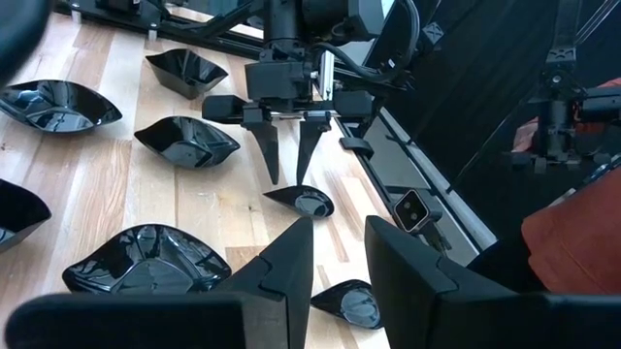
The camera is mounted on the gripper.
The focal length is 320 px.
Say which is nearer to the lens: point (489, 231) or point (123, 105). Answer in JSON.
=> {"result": "point (123, 105)"}
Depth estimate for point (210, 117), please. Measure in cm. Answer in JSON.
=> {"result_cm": 34.9}
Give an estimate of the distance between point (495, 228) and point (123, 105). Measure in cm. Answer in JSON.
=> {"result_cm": 213.2}
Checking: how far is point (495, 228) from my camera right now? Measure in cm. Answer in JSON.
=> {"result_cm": 196.0}
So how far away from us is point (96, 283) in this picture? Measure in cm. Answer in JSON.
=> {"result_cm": 22.0}
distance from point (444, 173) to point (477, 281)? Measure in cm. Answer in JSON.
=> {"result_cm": 241.7}
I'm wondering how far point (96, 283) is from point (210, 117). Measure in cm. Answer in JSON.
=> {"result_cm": 19.6}
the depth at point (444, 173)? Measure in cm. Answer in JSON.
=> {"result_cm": 229.1}
